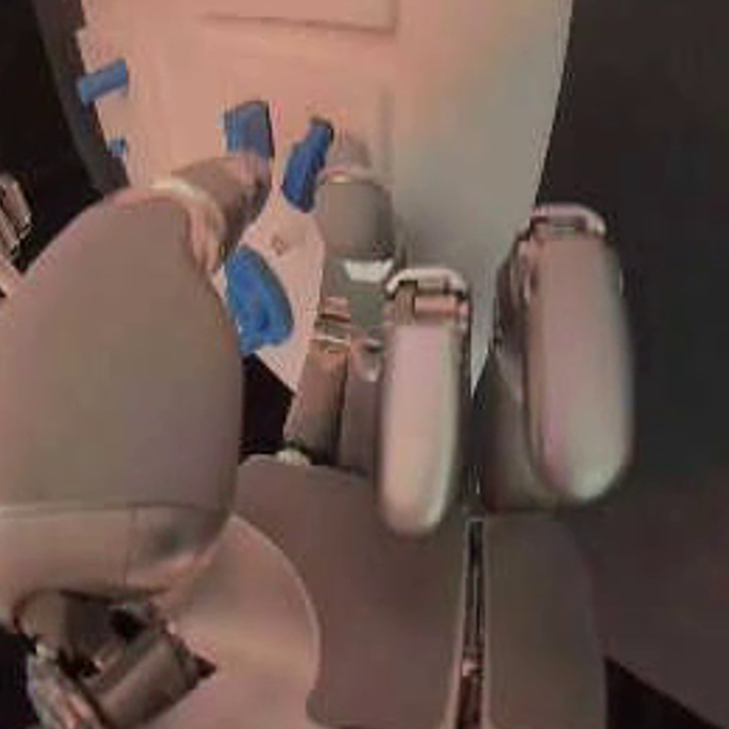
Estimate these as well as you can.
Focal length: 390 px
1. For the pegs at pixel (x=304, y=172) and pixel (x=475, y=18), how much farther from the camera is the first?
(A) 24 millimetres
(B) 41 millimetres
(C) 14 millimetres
(B) 41 millimetres
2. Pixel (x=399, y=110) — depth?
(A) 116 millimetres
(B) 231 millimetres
(A) 116 millimetres
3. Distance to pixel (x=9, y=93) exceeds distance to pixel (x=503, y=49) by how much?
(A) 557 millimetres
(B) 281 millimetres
(B) 281 millimetres
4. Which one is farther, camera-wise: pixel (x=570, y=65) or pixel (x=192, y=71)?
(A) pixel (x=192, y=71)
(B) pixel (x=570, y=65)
(A) pixel (x=192, y=71)
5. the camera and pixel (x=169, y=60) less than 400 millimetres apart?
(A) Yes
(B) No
(A) Yes
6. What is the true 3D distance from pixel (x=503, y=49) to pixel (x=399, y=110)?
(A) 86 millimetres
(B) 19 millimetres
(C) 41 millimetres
(C) 41 millimetres
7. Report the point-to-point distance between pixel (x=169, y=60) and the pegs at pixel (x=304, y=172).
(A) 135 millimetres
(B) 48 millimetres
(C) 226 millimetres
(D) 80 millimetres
(A) 135 millimetres
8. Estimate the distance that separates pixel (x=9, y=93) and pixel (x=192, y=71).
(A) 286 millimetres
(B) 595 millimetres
(B) 595 millimetres
